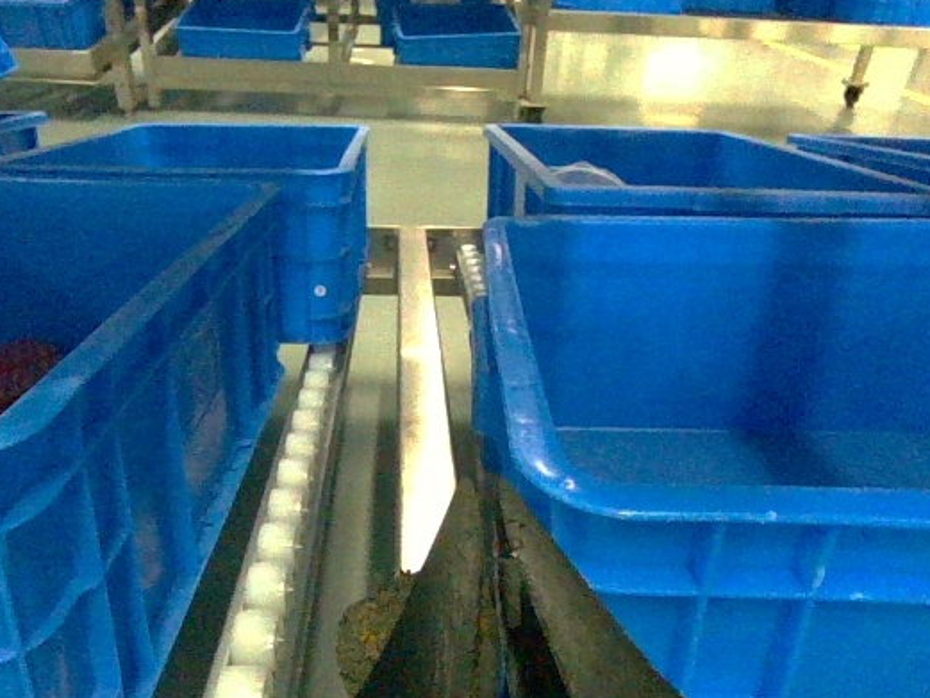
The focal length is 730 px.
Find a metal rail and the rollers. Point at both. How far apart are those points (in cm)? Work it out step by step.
Metal rail: at (423, 420), depth ≈ 54.3 cm
Rollers: at (284, 511), depth ≈ 46.0 cm
Difference across the image ≈ 10.2 cm
Depth difference = 54.3 − 46.0 = 8.3 cm
Total distance = √(difference across the image² + depth difference²) = √(10.2² + 8.3²) = 13.2 cm
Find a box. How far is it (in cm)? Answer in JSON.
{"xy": [729, 565], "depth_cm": 19.0}
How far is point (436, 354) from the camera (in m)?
0.65
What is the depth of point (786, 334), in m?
0.51
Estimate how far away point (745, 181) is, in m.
0.93
